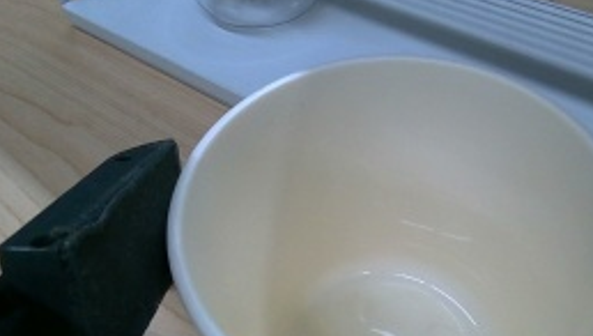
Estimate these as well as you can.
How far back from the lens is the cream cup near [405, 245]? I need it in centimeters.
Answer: 14.6
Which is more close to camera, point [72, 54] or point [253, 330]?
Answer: point [253, 330]
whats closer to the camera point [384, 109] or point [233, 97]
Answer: point [384, 109]
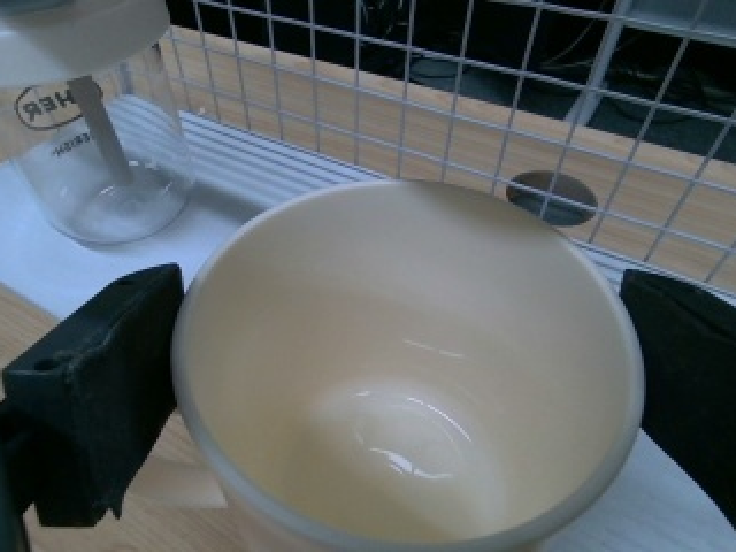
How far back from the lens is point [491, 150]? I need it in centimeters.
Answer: 31.0
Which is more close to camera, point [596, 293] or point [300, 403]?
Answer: point [596, 293]
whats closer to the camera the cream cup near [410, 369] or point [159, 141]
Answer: cream cup near [410, 369]
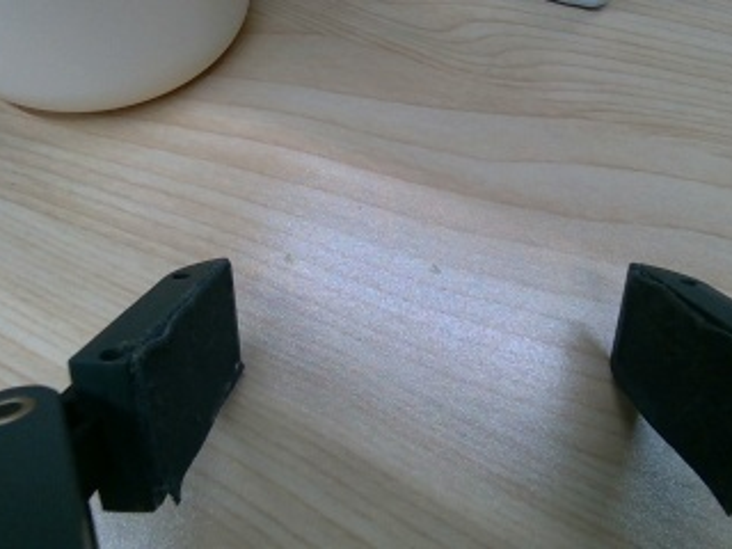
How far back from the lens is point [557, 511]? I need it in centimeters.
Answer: 9.0
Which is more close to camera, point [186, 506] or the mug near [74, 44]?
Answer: point [186, 506]
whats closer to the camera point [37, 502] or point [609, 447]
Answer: point [37, 502]
